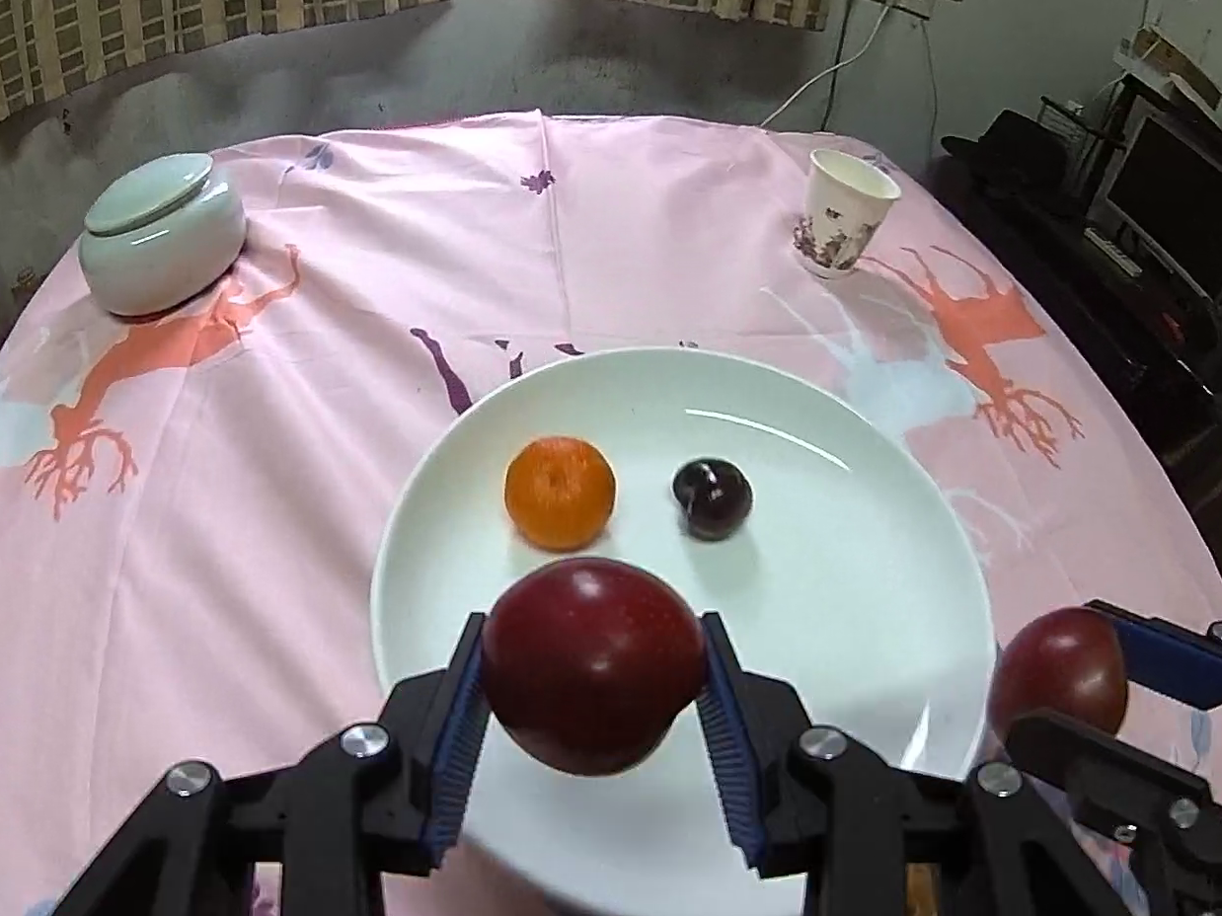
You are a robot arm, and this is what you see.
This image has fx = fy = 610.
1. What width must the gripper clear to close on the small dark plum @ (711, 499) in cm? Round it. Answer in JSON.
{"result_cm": 3}
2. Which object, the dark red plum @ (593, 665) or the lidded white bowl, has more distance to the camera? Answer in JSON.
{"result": "lidded white bowl"}
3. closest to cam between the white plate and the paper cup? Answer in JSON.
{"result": "white plate"}
